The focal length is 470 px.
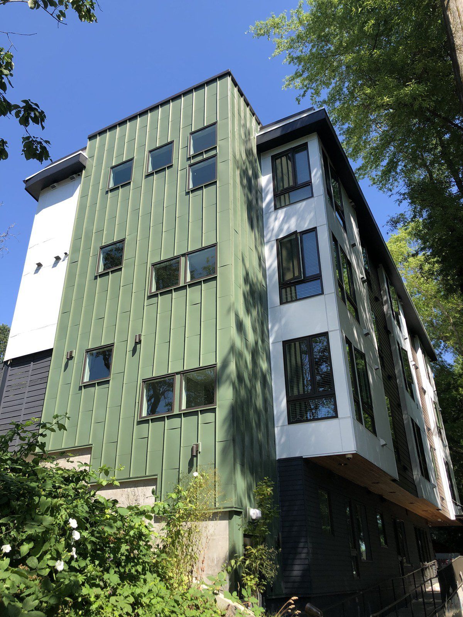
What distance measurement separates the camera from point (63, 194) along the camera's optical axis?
51.7 feet

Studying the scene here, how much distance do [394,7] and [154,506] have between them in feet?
45.4

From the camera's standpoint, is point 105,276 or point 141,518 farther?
point 105,276

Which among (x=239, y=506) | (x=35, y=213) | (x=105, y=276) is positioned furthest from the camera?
(x=35, y=213)

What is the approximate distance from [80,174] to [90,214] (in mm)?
2035

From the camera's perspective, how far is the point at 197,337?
10.7 m

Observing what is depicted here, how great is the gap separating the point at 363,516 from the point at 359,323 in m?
5.48

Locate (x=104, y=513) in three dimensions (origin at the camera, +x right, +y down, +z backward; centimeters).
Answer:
(-143, 231, -534)

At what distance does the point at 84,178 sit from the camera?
1538 centimetres

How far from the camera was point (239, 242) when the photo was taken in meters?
11.8

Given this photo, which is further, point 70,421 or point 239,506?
point 70,421

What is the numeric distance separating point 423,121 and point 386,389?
26.9 feet

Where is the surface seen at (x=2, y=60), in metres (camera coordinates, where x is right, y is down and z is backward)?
(-2.77, -3.00, -5.73)

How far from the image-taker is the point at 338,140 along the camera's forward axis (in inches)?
567

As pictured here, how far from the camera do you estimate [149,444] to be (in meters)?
10.1

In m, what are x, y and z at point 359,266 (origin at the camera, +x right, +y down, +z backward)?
(4.23, -1.40, -15.69)

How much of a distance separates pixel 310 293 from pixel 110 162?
7864 millimetres

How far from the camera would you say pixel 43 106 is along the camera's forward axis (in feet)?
20.1

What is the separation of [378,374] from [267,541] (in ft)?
22.9

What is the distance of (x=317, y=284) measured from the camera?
11.9m

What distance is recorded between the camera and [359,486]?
13.7 meters

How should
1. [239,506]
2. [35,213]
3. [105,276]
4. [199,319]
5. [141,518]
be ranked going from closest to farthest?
1. [141,518]
2. [239,506]
3. [199,319]
4. [105,276]
5. [35,213]

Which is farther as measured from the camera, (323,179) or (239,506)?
(323,179)
